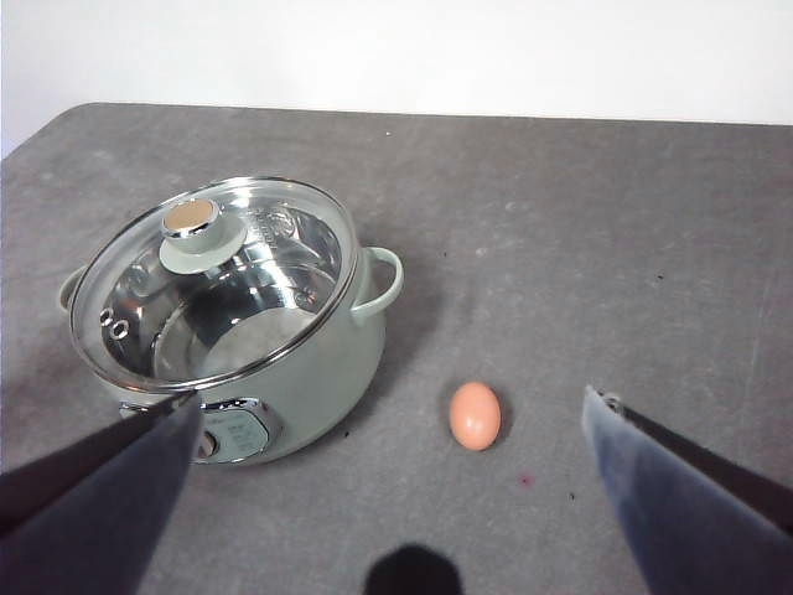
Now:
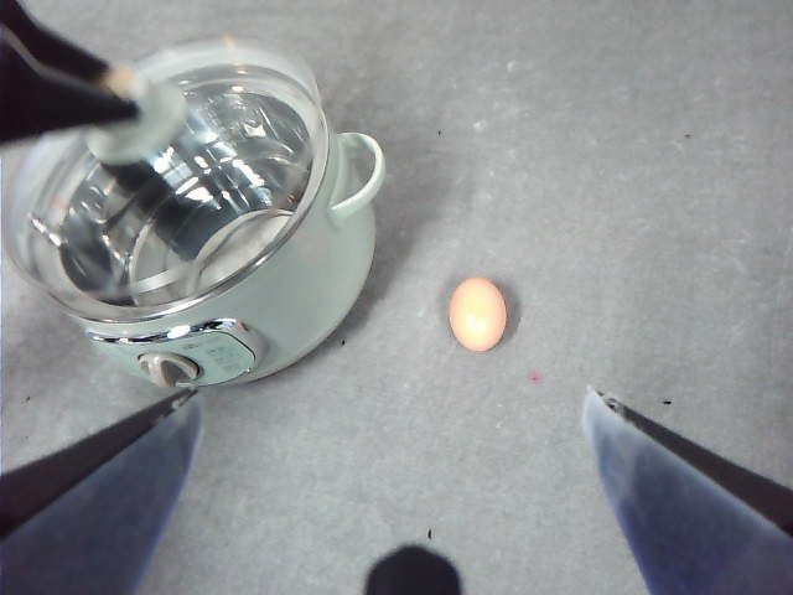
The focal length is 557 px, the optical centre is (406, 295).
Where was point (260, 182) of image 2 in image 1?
[287, 283]
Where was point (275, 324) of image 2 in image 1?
[292, 408]
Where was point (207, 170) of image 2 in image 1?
[241, 267]
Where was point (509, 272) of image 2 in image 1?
[503, 380]
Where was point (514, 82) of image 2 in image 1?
[512, 219]
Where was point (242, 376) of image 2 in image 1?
[253, 456]
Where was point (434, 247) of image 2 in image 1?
[436, 353]
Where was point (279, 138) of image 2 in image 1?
[312, 247]
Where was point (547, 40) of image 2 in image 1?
[540, 188]
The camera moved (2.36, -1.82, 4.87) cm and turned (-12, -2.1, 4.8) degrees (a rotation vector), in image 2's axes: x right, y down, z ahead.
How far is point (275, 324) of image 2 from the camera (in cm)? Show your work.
Same point in image 1: (292, 408)
Lens distortion: small
Corrected for the turn = (292, 408) rotated by (12, 2.1, -4.8) degrees = (320, 298)
Parallax in x = 320 - 275 = 45 px
Pixels from centre = 320 - 406 = -86 px
Depth = (focal length × move right - pixels from centre × move ahead) / parallax = (557 × 2.36 - (-86) × 4.87) / 45 = (1314.52 - (-418.82)) / 45 = 1733.34 / 45 = 38.5 cm
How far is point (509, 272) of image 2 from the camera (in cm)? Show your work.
Same point in image 1: (503, 380)
Lens distortion: small
Corrected for the turn = (503, 380) rotated by (12, 2.1, -4.8) degrees = (525, 254)
Parallax in y = 254 - 272 = -18 px
Pixels from centre = 254 - 295 = -41 px
Depth = (focal length × move down - pixels from centre × move ahead) / parallax = (557 × (-1.82) - (-41) × 4.87) / (-18) = (-1013.74 - (-199.67)) / (-18) = -814.07 / (-18) = 45.2 cm
